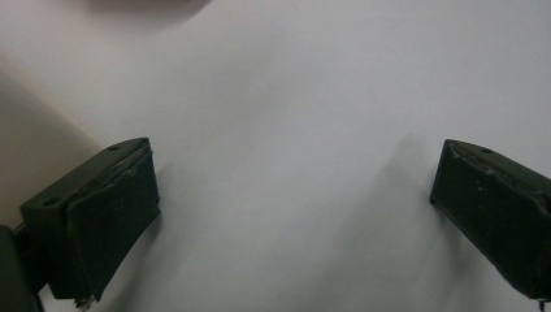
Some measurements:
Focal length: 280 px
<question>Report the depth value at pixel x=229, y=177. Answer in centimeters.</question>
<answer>Somewhere near 9.8 centimeters.</answer>
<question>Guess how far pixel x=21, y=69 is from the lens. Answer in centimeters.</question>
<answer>That's 11.1 centimeters.</answer>
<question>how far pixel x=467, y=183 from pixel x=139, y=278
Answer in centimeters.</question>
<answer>My estimate is 9.6 centimeters.</answer>
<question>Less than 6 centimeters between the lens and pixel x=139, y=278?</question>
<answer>no</answer>
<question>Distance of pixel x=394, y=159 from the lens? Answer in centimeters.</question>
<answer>I'd estimate 10.3 centimeters.</answer>
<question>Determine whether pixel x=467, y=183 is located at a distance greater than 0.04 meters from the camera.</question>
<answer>yes</answer>
